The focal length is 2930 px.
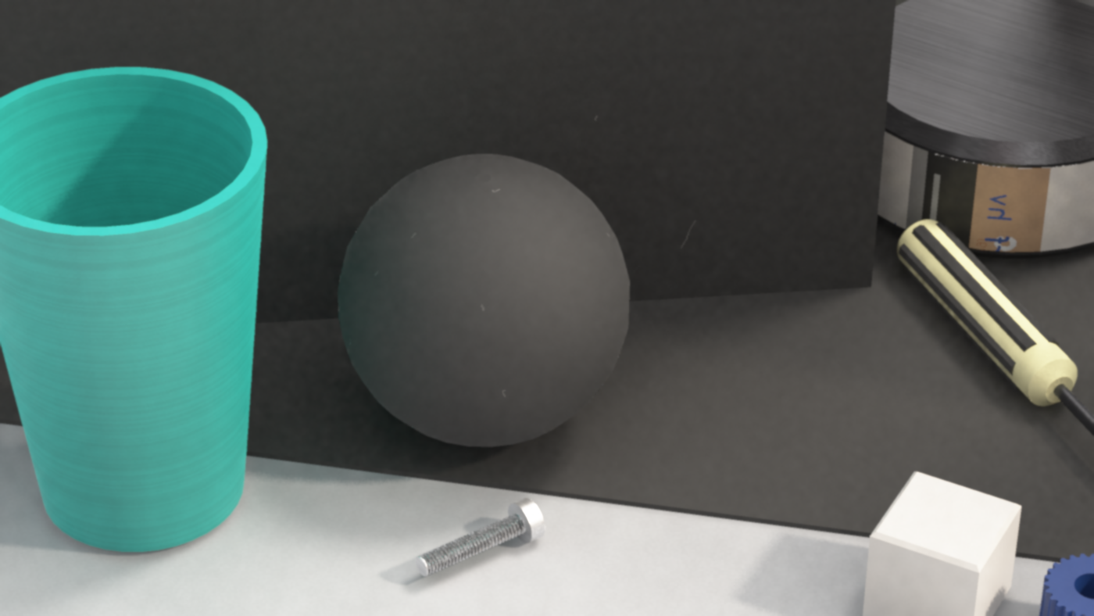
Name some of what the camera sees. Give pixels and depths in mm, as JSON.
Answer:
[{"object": "screwdriver", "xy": [991, 316], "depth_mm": 702}, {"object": "cup", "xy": [132, 299], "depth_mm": 600}]

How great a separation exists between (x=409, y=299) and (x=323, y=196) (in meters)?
0.068

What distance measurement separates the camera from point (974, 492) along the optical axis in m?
0.631

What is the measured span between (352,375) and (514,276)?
7.9 cm

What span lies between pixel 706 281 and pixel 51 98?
0.177 metres

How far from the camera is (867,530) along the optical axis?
2.155ft

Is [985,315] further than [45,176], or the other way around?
[985,315]

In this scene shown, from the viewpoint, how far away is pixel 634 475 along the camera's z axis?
672mm

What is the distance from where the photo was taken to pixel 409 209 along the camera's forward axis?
2.128ft

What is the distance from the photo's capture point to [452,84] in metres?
0.685

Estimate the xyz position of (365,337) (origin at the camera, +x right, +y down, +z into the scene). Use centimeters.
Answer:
(-4.0, 0.7, 65.1)

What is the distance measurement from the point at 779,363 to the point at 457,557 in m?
0.107

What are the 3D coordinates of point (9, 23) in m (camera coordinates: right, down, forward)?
(-0.121, -0.064, 0.663)

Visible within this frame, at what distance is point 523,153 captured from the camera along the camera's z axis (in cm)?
69.9

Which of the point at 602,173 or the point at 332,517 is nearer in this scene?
the point at 332,517

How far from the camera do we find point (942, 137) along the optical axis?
0.727m

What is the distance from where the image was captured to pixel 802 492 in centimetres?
66.8

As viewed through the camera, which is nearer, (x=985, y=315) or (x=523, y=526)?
(x=523, y=526)
